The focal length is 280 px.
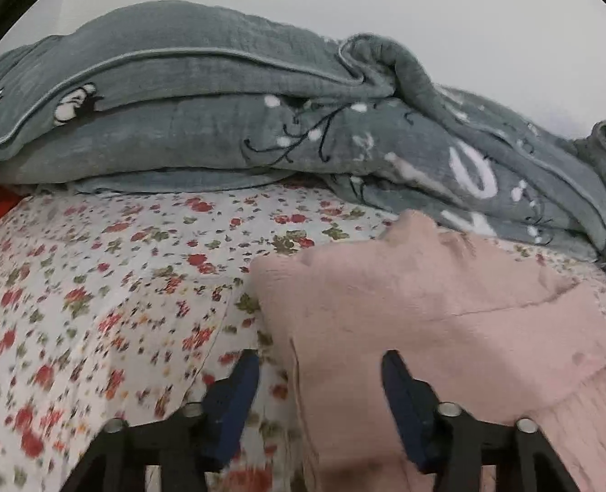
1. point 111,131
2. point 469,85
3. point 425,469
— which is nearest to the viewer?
point 425,469

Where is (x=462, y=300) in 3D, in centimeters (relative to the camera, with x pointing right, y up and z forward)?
(13.9, -4.4, 21.2)

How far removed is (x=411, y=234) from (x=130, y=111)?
34.2 centimetres

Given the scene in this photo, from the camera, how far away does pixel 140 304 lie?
177 millimetres

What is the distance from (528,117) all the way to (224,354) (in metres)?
0.889

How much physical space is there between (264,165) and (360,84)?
0.169m

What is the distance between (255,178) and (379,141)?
0.162m

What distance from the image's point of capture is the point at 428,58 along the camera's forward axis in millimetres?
500

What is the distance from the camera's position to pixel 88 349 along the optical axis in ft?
0.457

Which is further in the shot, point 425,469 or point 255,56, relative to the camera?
point 255,56

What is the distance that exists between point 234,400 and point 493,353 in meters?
0.181

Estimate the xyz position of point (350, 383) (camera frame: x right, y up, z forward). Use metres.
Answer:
(0.023, -0.068, 0.125)

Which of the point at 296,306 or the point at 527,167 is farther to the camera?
the point at 527,167

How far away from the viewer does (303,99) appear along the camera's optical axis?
0.305m

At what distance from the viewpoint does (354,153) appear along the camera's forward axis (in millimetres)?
307

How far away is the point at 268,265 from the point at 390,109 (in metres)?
0.257

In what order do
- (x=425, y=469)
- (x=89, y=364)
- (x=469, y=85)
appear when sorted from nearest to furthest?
(x=425, y=469) → (x=89, y=364) → (x=469, y=85)

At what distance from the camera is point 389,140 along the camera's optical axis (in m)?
0.296

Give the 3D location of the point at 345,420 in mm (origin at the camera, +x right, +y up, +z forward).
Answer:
(19, -81, 110)

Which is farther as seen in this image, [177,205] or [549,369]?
[177,205]

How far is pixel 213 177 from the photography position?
33.8 cm

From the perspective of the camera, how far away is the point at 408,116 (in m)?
0.304

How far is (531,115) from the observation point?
52.6 centimetres
